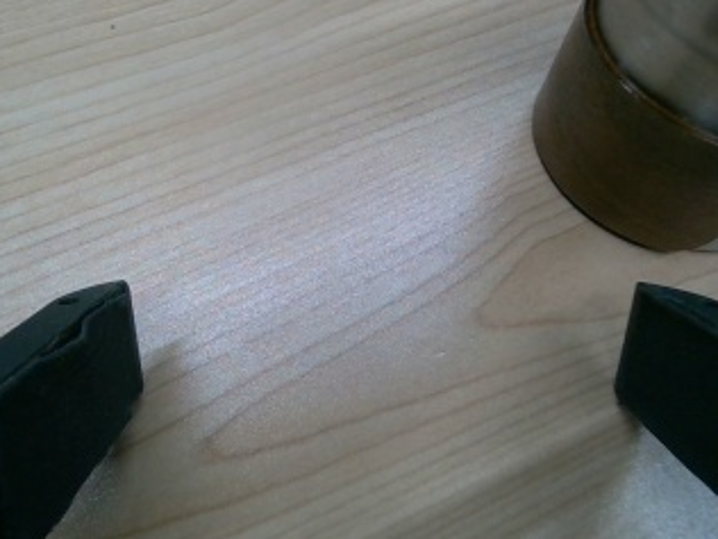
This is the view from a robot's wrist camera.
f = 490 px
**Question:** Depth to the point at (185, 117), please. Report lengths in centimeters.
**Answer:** 12.6 centimeters

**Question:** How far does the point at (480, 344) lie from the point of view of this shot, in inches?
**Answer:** 4.1 inches

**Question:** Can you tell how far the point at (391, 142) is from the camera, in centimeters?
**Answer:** 12.6 centimeters

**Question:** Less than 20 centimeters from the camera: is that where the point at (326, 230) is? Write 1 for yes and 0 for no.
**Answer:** 1

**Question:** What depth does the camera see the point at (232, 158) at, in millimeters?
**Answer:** 121 millimeters

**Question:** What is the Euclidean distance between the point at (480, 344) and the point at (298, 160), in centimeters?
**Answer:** 6.1 centimeters

